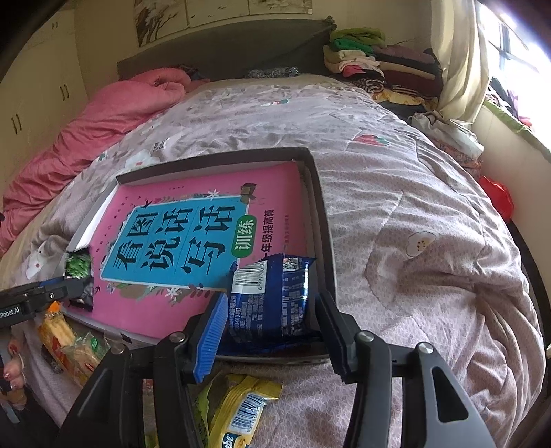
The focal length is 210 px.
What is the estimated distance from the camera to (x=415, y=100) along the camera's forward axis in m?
1.014

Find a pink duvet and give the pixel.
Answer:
(103, 114)

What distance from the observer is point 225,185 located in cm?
24.7

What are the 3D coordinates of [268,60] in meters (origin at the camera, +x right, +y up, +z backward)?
(-0.040, 1.519, -1.294)

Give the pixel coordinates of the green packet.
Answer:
(79,272)

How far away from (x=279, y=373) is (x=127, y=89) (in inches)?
34.88

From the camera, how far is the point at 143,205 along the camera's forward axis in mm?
246

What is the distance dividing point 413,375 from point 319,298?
0.063m

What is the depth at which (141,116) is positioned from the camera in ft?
1.988

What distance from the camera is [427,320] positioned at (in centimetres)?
13.2

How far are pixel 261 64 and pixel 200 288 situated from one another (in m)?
1.921

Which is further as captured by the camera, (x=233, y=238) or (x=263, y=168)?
(x=263, y=168)

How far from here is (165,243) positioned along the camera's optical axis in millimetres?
198

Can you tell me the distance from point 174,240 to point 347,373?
0.634ft

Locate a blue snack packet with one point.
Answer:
(268,296)

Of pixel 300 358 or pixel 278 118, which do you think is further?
pixel 278 118

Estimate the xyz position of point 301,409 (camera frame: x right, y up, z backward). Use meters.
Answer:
(0.018, -0.107, -0.102)

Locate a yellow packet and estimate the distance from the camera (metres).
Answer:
(237, 410), 0.092 metres

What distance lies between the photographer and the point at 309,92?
63.9 cm

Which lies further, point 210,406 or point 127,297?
point 127,297

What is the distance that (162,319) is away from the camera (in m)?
0.146
